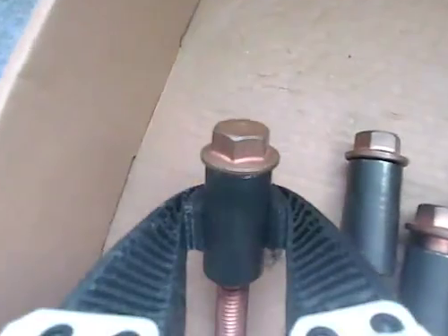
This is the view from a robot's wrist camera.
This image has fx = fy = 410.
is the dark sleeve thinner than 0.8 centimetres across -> no
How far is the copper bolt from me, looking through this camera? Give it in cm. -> 10.5 centimetres
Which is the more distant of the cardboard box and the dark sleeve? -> the cardboard box
